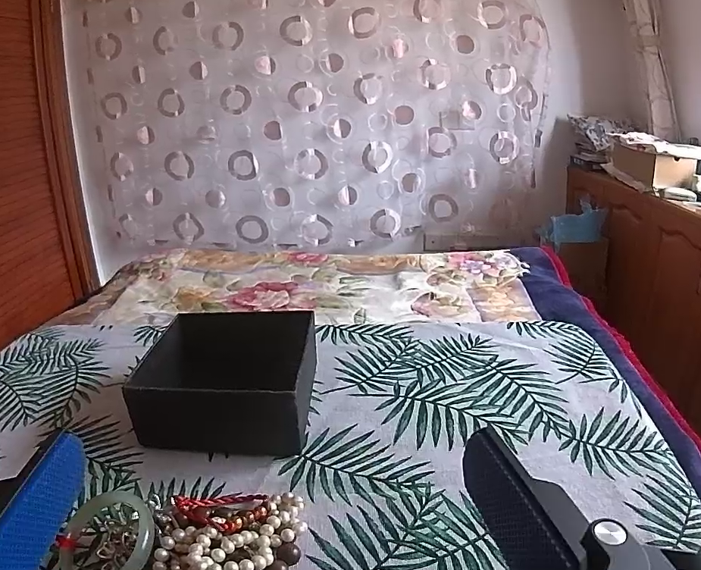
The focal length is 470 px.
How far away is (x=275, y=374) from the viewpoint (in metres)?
0.409

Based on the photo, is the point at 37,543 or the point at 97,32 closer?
the point at 37,543

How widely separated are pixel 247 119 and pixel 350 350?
1.880 m

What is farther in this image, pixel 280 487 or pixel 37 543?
pixel 280 487

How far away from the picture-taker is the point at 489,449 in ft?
0.321

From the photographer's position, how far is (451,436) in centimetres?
32.9

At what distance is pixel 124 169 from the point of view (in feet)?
6.997

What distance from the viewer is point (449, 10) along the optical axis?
186.4 cm

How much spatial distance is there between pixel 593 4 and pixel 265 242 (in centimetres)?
212.6

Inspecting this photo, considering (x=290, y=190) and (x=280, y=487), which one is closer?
(x=280, y=487)

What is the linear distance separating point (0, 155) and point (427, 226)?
6.008ft

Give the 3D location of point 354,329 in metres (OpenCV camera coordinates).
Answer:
(0.004, 0.047, 0.495)

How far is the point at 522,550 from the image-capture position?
77mm

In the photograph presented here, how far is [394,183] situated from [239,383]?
1882mm

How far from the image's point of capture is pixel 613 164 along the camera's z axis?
171.9 centimetres

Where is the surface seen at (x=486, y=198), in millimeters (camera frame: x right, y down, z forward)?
(664, -411, 2161)

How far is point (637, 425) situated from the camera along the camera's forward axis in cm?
31.2

